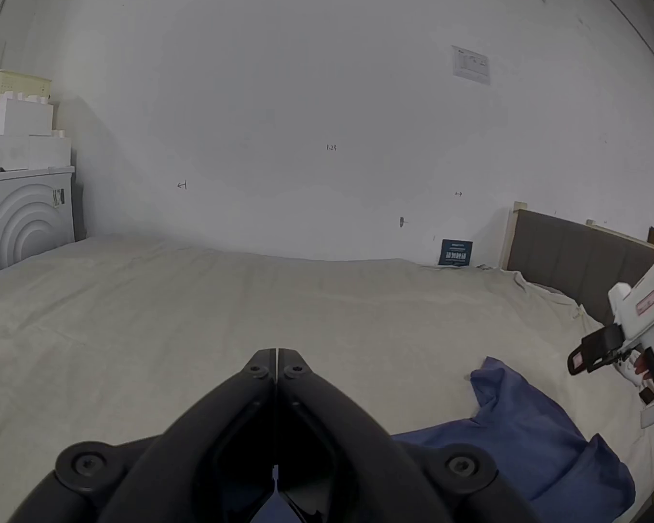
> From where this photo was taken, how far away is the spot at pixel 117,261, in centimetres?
74.1 centimetres
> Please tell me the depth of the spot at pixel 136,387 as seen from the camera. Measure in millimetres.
327 millimetres
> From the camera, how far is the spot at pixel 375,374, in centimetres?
47.9 centimetres
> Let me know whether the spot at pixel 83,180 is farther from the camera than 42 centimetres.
yes
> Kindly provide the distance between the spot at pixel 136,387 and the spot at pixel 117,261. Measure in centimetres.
61.9 centimetres
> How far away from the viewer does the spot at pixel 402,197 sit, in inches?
45.3 inches
